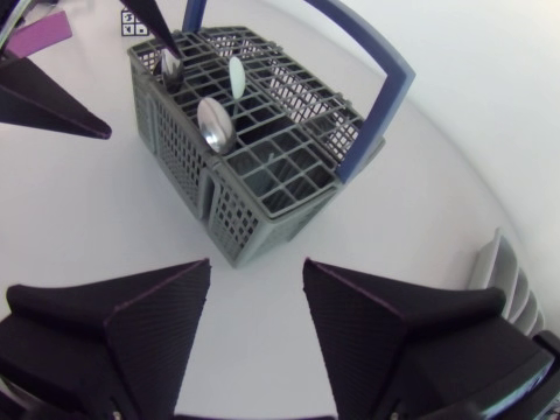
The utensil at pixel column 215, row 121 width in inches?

about 0.8 inches

